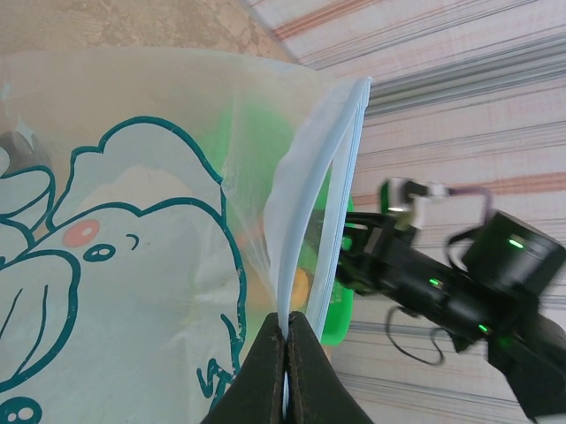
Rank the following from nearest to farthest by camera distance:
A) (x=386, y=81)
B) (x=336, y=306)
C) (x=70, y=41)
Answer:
1. (x=70, y=41)
2. (x=336, y=306)
3. (x=386, y=81)

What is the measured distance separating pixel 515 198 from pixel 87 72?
0.750 meters

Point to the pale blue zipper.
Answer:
(306, 194)

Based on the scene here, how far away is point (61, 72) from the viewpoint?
0.980ft

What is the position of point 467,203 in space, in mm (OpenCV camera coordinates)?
(396, -13, 722)

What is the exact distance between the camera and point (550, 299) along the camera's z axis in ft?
2.026

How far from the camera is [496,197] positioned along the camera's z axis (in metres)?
0.698

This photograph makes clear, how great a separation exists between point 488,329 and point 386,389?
50.7cm

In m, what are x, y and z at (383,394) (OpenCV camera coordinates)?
(0.223, 0.397, 0.733)

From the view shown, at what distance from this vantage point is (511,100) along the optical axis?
71.5 centimetres

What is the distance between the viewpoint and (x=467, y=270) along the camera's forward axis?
0.323m

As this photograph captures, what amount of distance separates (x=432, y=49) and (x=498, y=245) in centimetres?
55.0

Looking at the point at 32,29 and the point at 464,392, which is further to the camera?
the point at 464,392

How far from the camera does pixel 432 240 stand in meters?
0.744

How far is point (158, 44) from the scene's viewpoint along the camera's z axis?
0.401 metres

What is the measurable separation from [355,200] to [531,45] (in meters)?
0.469

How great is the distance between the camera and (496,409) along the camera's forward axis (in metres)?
0.629

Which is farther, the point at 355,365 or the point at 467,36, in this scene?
the point at 355,365
